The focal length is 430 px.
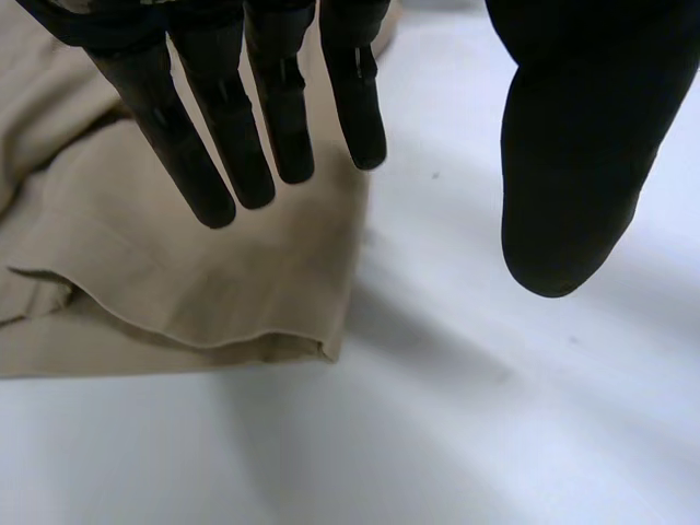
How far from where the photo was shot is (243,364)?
0.211m

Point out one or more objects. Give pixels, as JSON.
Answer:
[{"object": "shorts", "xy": [164, 252]}]
